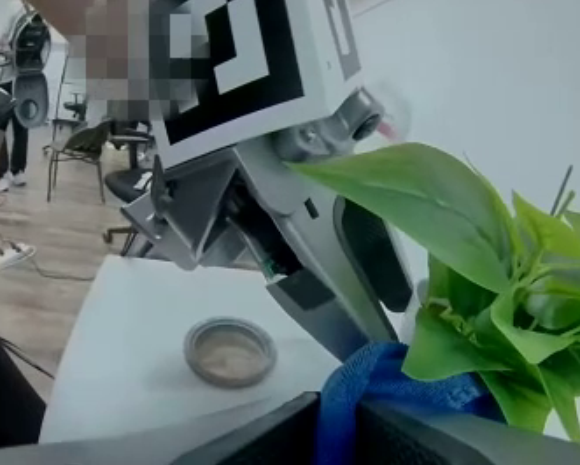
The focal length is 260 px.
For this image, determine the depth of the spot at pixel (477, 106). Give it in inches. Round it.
~32 inches
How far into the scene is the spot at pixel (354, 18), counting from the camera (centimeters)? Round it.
~200 centimeters
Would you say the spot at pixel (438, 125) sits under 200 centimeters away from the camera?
Yes
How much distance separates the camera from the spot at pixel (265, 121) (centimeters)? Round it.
~10 centimeters
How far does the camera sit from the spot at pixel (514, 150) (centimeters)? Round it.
~65 centimeters
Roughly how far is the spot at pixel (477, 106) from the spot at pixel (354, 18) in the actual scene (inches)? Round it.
~73 inches
